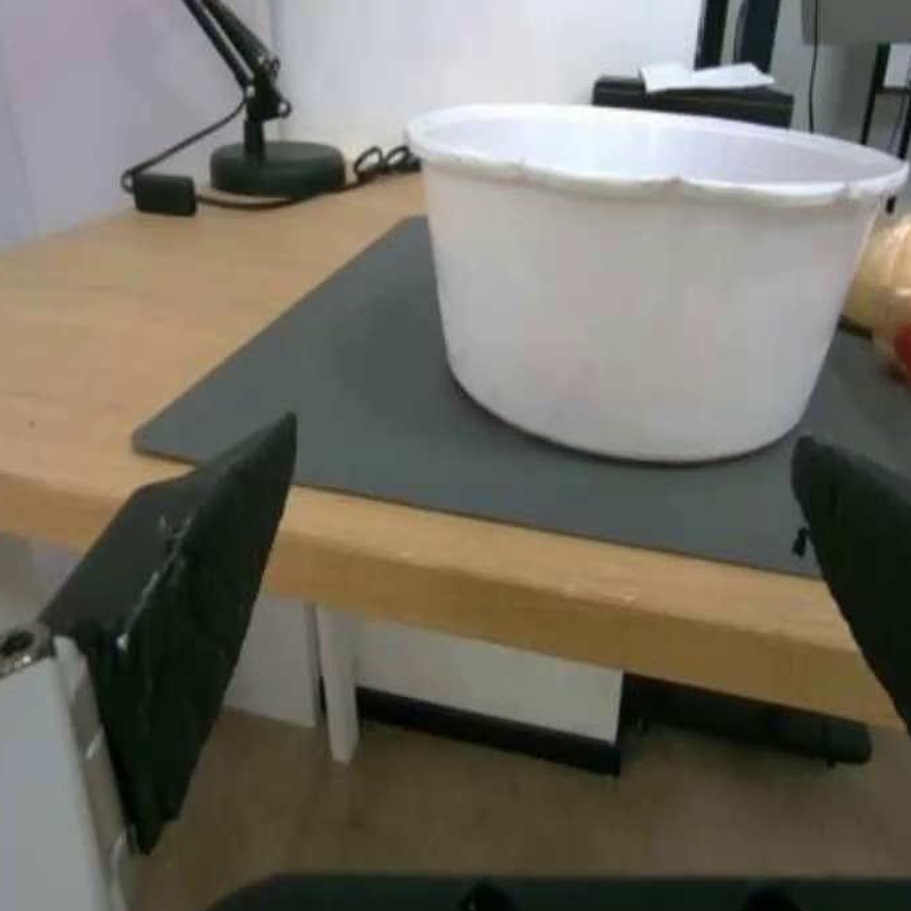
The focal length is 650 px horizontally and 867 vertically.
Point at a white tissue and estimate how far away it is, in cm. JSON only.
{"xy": [667, 76], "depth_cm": 66.2}
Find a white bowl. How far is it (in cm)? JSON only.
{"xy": [646, 268], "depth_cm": 24.2}
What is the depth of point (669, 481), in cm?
27.4
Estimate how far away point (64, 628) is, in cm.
7.7
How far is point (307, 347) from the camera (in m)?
0.370
